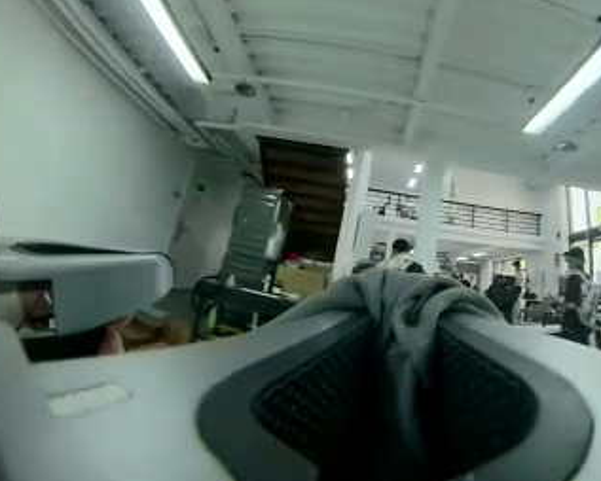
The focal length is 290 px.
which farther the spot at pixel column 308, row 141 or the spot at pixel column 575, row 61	the spot at pixel column 308, row 141
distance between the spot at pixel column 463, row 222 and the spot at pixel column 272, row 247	3.7 m
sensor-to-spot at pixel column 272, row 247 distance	3.4 m
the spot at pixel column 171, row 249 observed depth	4.5 m
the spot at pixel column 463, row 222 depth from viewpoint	4.8 m
